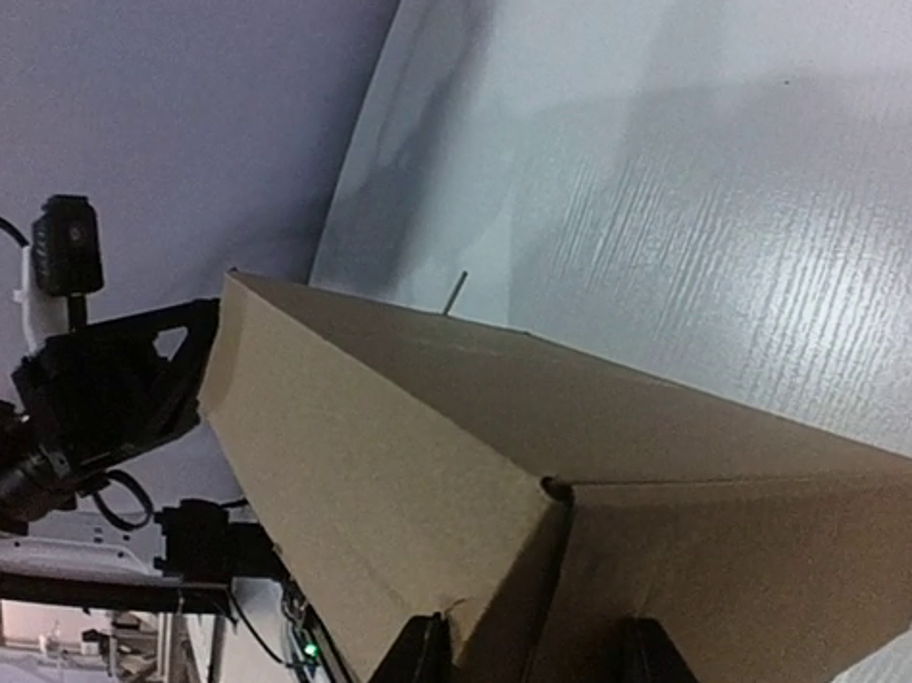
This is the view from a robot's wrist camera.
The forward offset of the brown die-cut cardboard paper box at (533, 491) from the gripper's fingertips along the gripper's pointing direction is 0.6 cm.
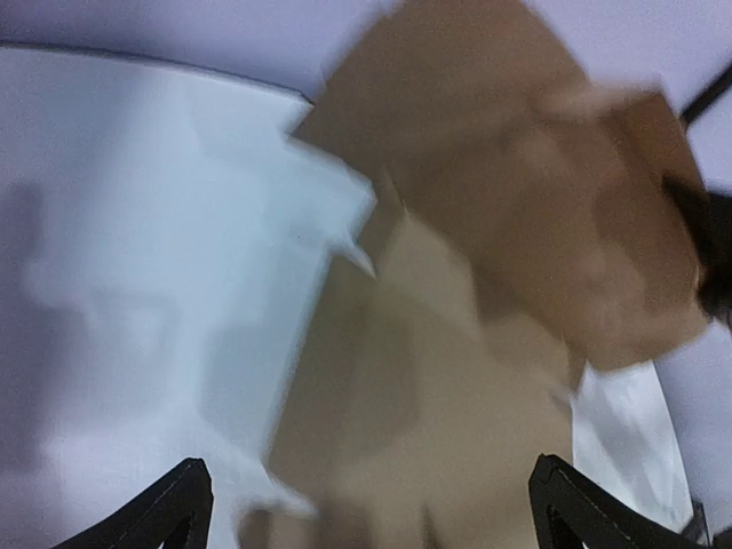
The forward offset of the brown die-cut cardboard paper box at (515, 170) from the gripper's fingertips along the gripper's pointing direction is 22.8 cm.
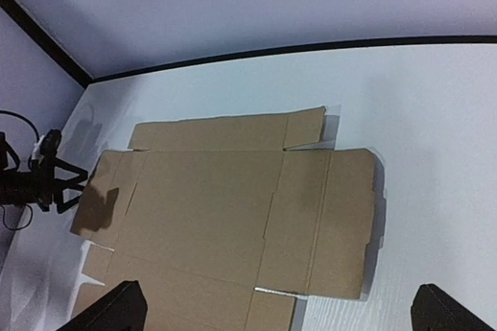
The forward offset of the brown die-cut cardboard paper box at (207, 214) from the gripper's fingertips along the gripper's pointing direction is 27.9 cm.
